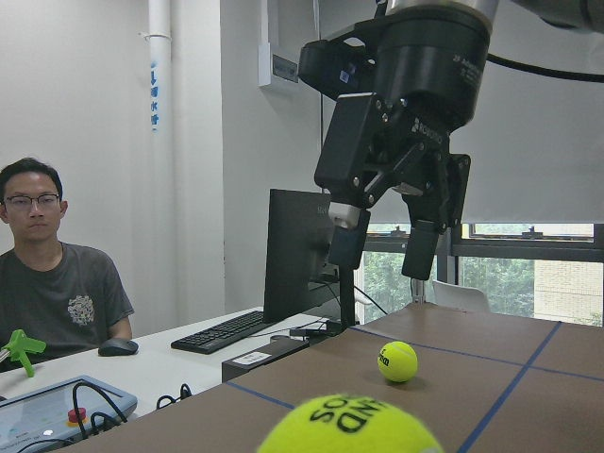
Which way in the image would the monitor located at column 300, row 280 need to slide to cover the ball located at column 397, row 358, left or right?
right

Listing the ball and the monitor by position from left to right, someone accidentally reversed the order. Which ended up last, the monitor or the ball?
the monitor

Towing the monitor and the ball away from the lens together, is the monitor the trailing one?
no

